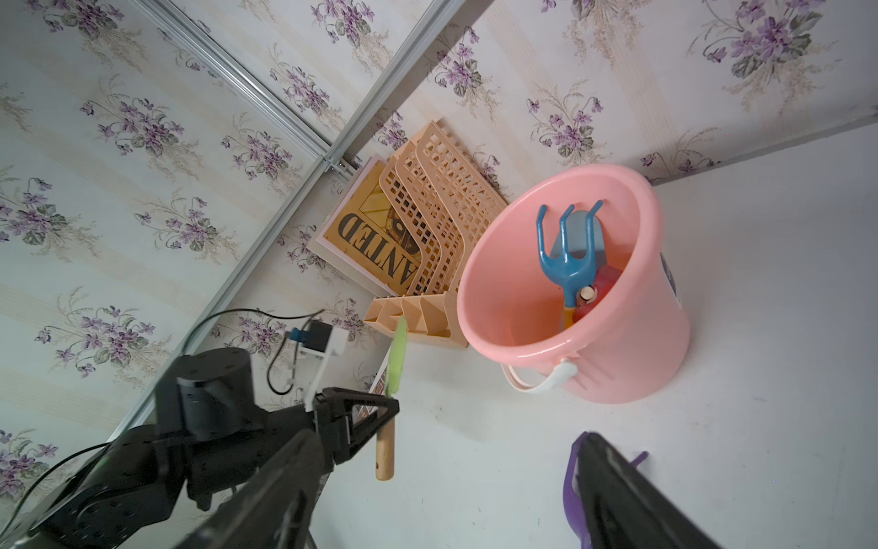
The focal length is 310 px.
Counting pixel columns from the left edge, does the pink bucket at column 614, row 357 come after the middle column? yes
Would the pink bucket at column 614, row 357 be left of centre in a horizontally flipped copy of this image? yes
